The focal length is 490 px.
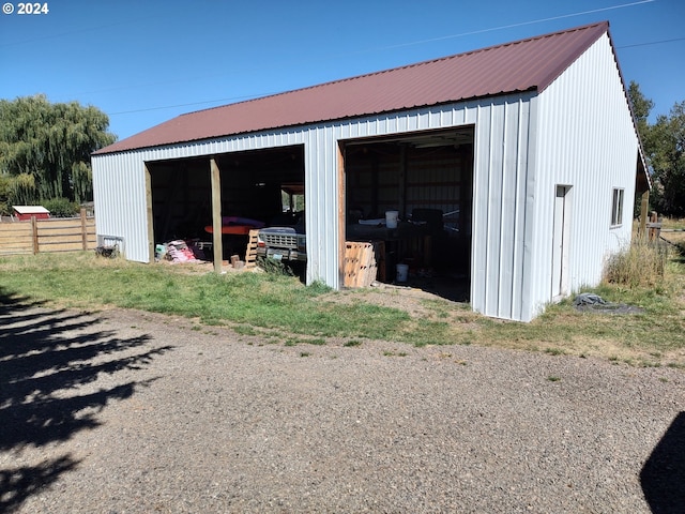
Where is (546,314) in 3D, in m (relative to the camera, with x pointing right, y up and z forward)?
(3.07, -0.86, 7.40)

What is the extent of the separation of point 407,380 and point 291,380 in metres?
1.10

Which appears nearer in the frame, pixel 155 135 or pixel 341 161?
pixel 341 161

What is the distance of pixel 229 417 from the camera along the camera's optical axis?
3.86m

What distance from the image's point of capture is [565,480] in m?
2.96

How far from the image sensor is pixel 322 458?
10.6ft

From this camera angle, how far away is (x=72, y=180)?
35.2 meters

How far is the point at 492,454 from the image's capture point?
326cm

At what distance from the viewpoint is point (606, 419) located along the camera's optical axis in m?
3.81

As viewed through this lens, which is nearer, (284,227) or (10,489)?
(10,489)

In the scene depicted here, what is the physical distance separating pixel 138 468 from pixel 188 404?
101 cm

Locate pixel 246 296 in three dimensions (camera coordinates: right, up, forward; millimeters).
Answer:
(-1775, -724, 9117)

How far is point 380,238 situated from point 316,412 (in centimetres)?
728

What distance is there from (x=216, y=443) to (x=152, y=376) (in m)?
1.75

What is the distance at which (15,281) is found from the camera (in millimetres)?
11453

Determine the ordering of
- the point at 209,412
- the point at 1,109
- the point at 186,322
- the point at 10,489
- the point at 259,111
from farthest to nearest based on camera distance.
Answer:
the point at 1,109 → the point at 259,111 → the point at 186,322 → the point at 209,412 → the point at 10,489

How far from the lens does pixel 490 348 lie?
5770 mm

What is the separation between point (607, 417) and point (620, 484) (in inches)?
40.3

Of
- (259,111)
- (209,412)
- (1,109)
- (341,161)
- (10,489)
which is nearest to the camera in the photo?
(10,489)

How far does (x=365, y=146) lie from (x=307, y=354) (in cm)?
891

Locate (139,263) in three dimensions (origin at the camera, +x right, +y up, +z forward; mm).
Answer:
(-5954, -204, 14445)

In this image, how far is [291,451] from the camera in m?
3.32

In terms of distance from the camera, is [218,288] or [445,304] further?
[218,288]
